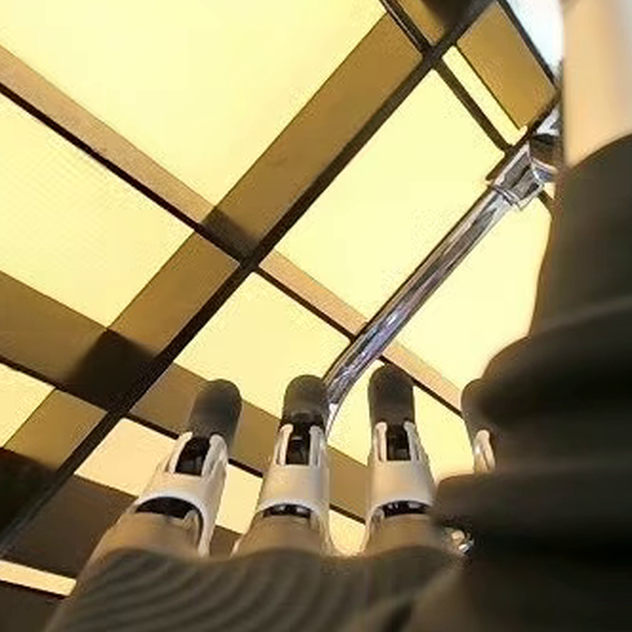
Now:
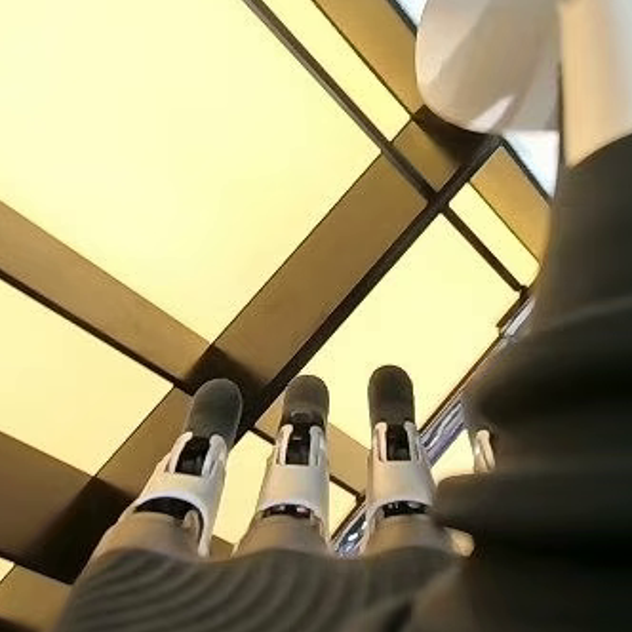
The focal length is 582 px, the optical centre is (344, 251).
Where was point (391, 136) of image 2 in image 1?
out of view
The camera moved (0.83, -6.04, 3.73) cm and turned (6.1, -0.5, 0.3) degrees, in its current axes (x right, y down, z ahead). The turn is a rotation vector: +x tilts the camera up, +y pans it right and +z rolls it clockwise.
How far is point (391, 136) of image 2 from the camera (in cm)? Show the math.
In image 1: out of view, so can't triangulate
Depth ≈ 41.3 cm
